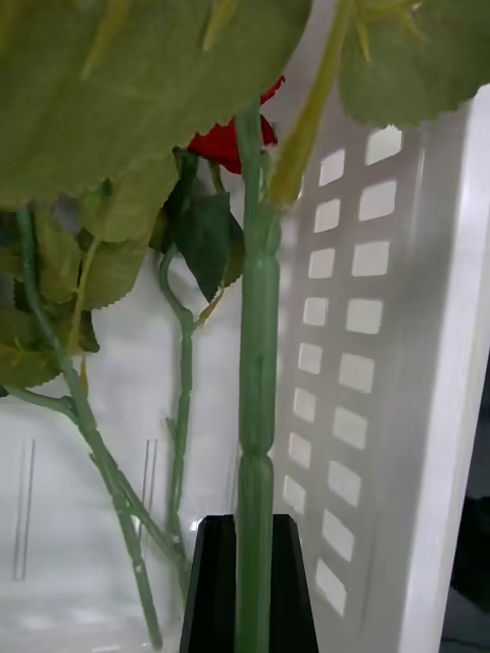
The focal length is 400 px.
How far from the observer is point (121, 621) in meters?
0.203

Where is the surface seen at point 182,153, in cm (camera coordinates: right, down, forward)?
(-2.8, -8.6, 19.8)

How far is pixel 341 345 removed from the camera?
0.635 feet

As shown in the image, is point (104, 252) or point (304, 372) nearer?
point (104, 252)

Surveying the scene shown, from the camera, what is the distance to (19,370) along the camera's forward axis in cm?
16.9

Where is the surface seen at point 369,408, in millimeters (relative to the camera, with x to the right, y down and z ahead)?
(56, 35, 172)

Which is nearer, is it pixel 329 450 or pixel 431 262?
pixel 431 262

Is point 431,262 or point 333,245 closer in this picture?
point 431,262

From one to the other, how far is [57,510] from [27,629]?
5.7cm

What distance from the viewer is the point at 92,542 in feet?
0.665

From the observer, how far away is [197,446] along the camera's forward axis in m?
0.226

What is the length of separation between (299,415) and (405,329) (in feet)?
0.281

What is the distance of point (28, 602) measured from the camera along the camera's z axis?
0.195m

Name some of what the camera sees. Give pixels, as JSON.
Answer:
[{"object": "red rose stem", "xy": [254, 356]}, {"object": "red bloom", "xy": [231, 138]}]

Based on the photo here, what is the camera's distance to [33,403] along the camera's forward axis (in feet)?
0.617

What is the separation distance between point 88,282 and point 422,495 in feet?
0.528

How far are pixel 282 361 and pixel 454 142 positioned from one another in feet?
0.459

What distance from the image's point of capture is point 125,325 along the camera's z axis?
20.7cm
